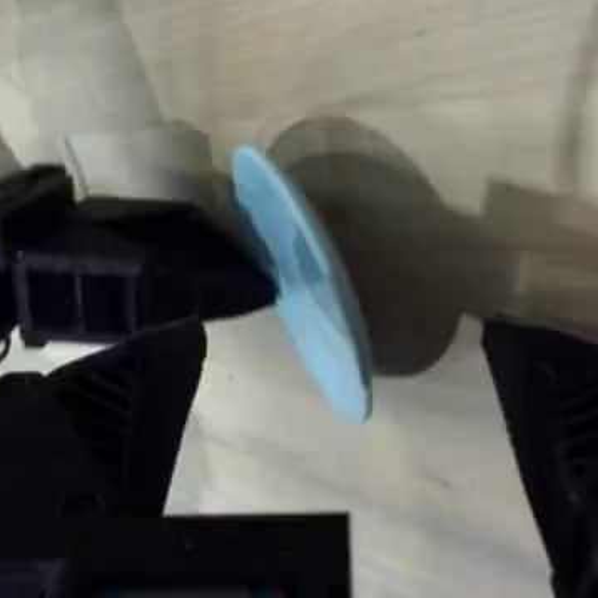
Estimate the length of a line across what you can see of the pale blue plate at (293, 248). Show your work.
Real span: about 10.2 cm
Edge pixels: (251, 148), (365, 419)
Span in the image = sqrt((365 - 251)^2 + (419 - 148)^2) = 294 px
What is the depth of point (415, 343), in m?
0.25
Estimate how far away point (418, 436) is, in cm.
27.6
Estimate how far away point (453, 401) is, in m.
0.25
